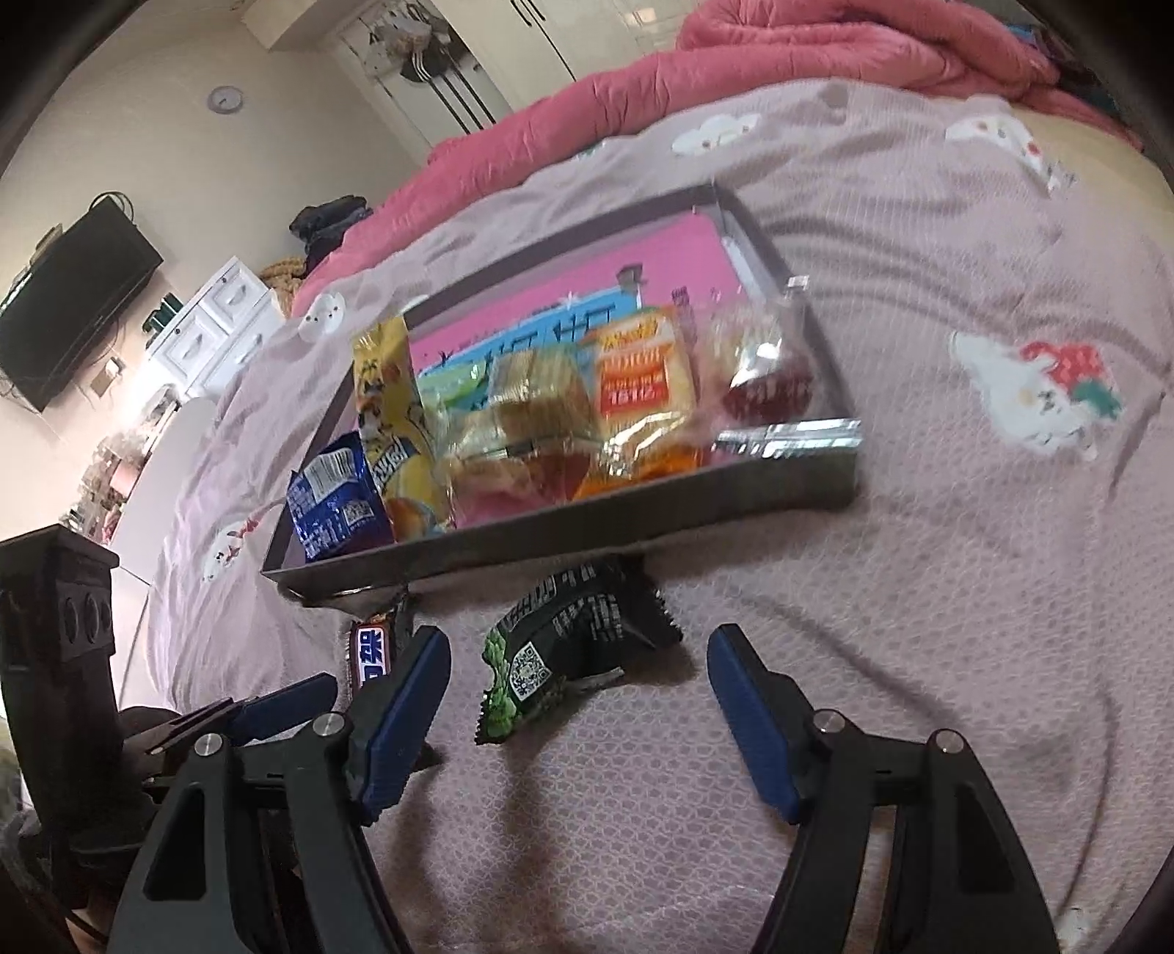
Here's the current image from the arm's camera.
From the image, the width of the pea packet is estimated at 4 centimeters.
Taking its longest dimension, the pea packet measures about 6 centimeters.
From the look of it, the pea packet is 12 centimeters from the camera.
